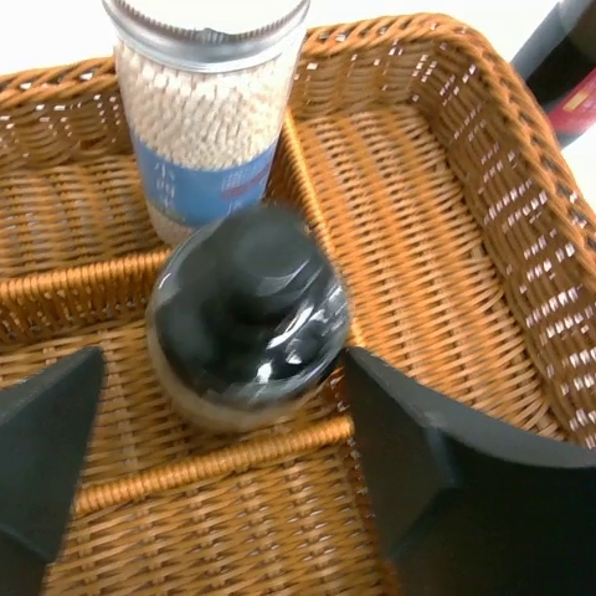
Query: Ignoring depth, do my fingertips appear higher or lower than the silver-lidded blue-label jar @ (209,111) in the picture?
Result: lower
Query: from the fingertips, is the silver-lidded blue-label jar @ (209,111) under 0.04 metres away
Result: no
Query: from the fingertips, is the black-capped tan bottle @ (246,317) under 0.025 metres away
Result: no
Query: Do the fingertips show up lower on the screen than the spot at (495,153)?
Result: yes
